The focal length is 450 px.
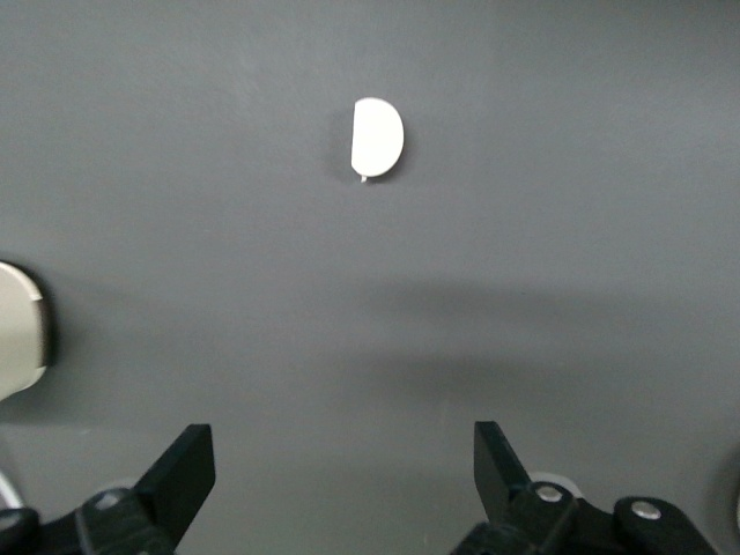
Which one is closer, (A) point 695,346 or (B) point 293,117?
(B) point 293,117

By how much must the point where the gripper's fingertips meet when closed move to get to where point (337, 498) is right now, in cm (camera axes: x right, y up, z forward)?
(-3.0, -17.5, 32.5)

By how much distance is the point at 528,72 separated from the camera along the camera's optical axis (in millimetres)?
388

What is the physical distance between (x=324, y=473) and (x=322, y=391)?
0.097m

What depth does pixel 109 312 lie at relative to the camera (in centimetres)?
44.5

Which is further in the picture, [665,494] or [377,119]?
[665,494]

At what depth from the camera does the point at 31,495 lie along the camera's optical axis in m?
0.496

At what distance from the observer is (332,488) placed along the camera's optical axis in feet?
1.597

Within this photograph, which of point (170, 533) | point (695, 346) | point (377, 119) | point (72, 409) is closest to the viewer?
point (170, 533)

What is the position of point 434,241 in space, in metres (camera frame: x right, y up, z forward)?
(0.057, 0.039, 0.423)

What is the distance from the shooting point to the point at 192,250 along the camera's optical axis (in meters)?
0.430

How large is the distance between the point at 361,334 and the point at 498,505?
32.7cm

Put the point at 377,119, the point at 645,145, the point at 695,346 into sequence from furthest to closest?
the point at 695,346 → the point at 645,145 → the point at 377,119

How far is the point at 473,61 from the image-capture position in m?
0.387

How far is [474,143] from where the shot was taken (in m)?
0.403

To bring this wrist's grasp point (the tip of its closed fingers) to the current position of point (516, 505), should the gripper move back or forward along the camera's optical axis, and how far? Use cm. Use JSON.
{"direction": "back", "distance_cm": 6.0}

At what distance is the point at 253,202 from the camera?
0.418 meters

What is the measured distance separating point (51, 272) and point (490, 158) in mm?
436

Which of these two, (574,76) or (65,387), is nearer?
(574,76)

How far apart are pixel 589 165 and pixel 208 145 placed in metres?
0.347

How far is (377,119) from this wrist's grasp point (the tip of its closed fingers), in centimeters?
28.9

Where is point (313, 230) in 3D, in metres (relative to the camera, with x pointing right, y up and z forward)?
(-0.056, 0.049, 0.423)

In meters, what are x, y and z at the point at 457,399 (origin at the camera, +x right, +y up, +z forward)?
(0.086, -0.120, 0.459)

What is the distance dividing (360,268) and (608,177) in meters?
0.243

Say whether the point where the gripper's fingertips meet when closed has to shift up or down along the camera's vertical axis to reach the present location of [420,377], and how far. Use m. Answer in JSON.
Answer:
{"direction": "down", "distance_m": 0.034}

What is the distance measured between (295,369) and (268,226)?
14.6cm

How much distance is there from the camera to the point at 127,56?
391 millimetres
